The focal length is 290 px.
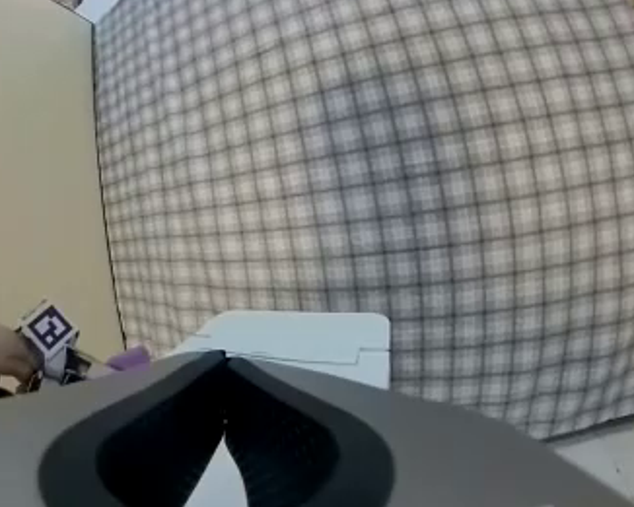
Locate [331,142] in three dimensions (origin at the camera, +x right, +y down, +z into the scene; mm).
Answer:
(43, -270, 702)

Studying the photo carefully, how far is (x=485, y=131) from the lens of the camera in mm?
624

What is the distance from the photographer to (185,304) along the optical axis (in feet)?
3.02

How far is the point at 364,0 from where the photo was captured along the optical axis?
1.990 ft

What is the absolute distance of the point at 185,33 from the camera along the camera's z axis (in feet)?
2.42

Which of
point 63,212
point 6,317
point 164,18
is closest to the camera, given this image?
point 6,317

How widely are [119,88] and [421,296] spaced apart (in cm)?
126.7

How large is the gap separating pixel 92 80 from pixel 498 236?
157.5 centimetres

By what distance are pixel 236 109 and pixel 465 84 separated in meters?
0.60

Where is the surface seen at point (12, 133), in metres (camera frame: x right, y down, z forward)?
(-1.017, -0.391, 0.597)

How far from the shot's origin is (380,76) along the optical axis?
2.117ft

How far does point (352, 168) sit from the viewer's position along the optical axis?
704 millimetres

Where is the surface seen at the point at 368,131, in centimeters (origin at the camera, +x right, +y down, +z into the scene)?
(13.2, -28.7, 67.8)

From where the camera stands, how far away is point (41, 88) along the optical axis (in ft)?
2.22

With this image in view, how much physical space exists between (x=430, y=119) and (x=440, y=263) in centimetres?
32.9

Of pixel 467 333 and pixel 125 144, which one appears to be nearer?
pixel 467 333

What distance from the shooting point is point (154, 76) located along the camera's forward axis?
806 millimetres

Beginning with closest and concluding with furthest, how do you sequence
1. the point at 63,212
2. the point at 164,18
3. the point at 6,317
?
the point at 6,317 < the point at 164,18 < the point at 63,212

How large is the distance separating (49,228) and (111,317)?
471 millimetres

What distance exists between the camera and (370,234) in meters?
0.72

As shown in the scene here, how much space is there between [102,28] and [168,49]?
53.9 centimetres

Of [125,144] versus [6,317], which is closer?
[6,317]
